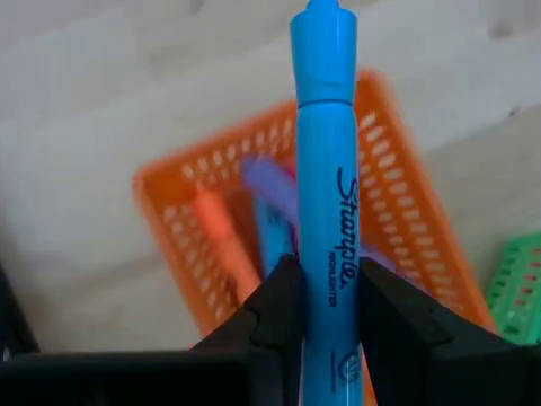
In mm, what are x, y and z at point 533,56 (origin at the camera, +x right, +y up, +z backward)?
(168, 93, -223)

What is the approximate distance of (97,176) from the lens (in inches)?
7.78

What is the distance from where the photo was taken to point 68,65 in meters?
0.199

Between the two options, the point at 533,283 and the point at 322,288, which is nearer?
the point at 322,288

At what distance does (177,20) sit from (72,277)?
15.0cm

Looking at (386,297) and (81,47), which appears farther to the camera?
(81,47)

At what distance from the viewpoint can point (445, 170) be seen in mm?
215

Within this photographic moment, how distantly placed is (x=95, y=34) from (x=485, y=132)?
232 mm

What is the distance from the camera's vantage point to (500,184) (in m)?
0.218

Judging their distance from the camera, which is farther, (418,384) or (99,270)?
(99,270)

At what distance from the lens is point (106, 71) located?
0.657 ft

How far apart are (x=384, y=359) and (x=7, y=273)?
0.197 meters

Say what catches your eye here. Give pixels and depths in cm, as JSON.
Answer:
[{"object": "light-blue marker", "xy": [328, 169], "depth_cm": 8.6}, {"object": "orange tray", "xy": [191, 255], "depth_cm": 16.0}]

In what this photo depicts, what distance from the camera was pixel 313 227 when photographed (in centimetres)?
8.7

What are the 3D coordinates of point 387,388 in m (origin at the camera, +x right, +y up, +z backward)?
(0.025, -0.039, -0.075)

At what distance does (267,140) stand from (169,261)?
0.065m

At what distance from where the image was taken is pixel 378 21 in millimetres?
215

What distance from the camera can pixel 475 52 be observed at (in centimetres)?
21.9
